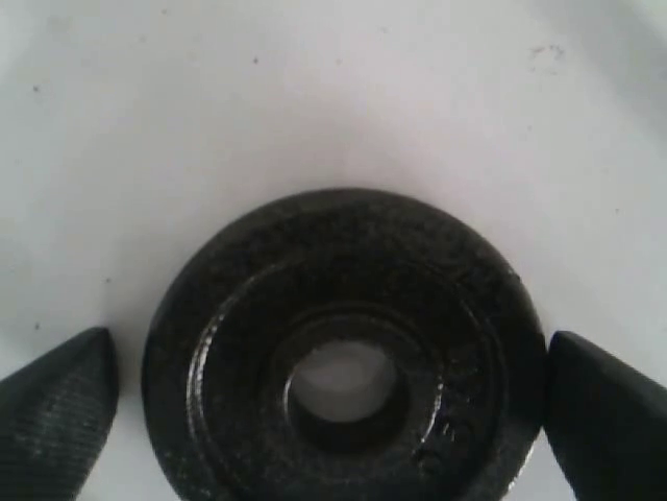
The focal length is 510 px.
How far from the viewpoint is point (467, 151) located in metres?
0.116

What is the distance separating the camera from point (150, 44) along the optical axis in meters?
0.110

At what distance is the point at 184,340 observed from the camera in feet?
0.358

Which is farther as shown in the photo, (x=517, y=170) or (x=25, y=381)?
(x=517, y=170)

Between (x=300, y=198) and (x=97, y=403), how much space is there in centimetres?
6.1

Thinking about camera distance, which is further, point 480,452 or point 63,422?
point 480,452

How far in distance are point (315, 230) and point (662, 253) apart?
0.274ft

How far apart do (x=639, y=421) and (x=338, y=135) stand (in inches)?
3.06

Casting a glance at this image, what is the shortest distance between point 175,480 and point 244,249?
56 millimetres

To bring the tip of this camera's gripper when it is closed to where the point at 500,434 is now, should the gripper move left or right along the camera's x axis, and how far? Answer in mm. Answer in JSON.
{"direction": "right", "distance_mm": 38}

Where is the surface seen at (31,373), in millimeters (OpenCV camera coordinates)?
(-53, 26, 92)

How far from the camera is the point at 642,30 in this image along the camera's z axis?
0.359 feet

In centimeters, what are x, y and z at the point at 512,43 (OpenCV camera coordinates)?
(3.9, -4.0, 11.2)

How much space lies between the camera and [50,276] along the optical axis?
119 millimetres

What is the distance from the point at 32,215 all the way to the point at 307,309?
65mm

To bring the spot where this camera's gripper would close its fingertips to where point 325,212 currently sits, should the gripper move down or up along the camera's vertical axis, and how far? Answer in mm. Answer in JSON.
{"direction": "up", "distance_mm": 35}

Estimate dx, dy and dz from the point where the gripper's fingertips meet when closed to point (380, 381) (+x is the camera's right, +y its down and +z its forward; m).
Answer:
(0.012, 0.005, 0.005)

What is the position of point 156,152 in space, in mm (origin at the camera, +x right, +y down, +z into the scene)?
(-39, -17, 114)

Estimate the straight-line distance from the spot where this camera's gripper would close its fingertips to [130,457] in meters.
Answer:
0.056

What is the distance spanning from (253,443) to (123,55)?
89 millimetres

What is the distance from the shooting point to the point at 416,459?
0.118 m

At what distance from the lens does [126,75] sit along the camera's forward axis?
0.111m

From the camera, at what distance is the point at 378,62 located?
0.112 metres

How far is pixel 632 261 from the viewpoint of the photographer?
12.3 cm
